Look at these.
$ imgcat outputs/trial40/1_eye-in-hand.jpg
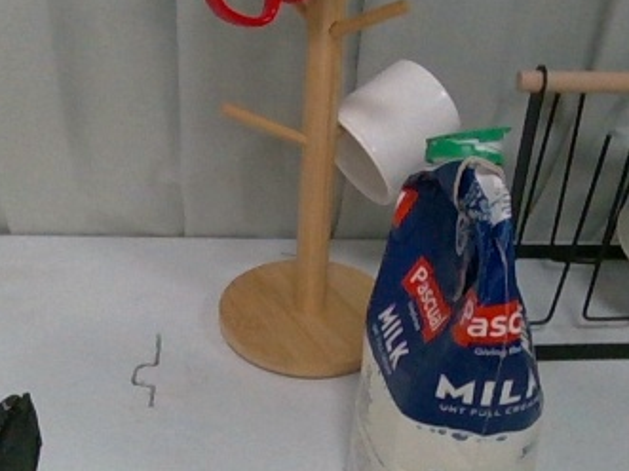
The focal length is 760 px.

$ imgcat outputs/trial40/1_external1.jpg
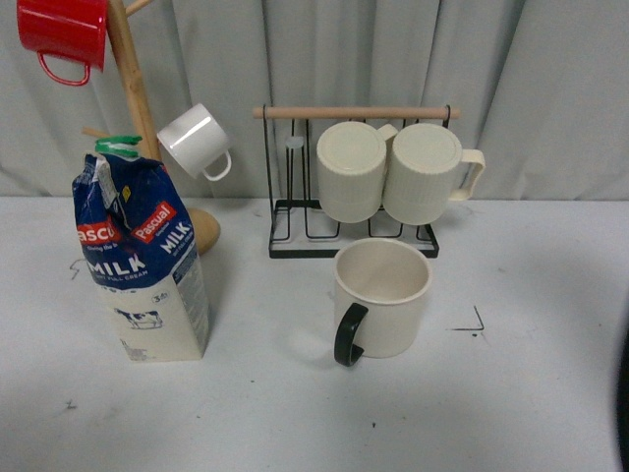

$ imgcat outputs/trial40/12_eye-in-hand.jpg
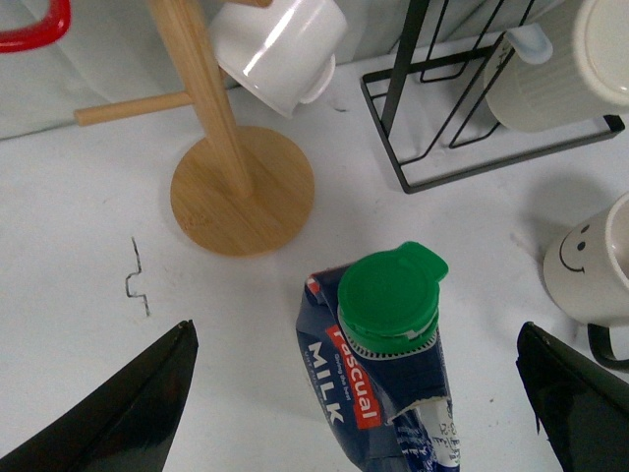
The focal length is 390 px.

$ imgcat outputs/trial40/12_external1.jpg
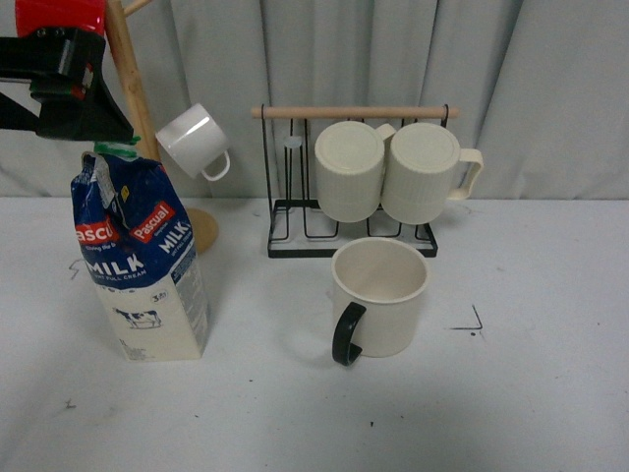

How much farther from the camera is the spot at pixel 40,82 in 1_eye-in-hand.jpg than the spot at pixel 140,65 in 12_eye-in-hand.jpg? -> 21.6 cm.
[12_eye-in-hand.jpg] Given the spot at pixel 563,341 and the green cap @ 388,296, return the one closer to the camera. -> The green cap @ 388,296.
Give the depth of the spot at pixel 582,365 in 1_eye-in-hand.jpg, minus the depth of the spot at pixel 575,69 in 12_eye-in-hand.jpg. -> 29.7 cm.
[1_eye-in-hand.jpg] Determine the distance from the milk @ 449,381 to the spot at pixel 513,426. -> 3.7 cm.
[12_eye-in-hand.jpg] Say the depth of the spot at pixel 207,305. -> 32.5 cm.
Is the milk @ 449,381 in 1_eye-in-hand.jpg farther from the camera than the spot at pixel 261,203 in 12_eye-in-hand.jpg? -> No.
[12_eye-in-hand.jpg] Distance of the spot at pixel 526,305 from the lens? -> 32.8 cm.
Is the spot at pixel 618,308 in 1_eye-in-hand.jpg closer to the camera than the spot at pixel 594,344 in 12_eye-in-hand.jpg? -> No.
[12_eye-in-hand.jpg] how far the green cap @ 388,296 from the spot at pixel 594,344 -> 27.0 cm.
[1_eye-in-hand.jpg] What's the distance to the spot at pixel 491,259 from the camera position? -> 27.5 cm.
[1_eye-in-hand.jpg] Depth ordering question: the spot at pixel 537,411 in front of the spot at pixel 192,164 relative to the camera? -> Yes.
